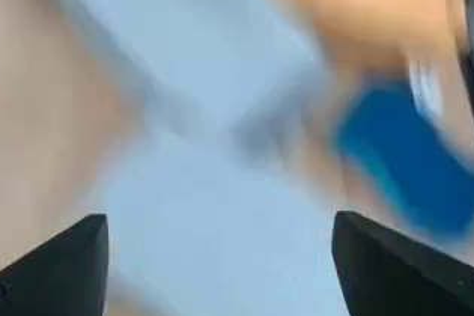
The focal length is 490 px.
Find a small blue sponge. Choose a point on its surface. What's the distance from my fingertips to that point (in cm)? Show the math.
Where the fingertips would meet: pixel (217, 228), depth: about 11.0 cm
Small blue sponge: pixel (387, 137), depth: about 32.6 cm
Ahead = object depth - fingertip depth = 32.6 - 11.0 = 21.6 cm
Right of the fingertips: about 13.4 cm
Down from the fingertips: about -2.3 cm
Straight-line distance = sqrt(ahead^2 + right^2 + down^2) = sqrt(21.6^2 + 13.4^2 + (-2.3)^2) = 25.5 cm
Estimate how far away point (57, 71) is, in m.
0.292
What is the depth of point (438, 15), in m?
0.351
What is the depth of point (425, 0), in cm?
35.6
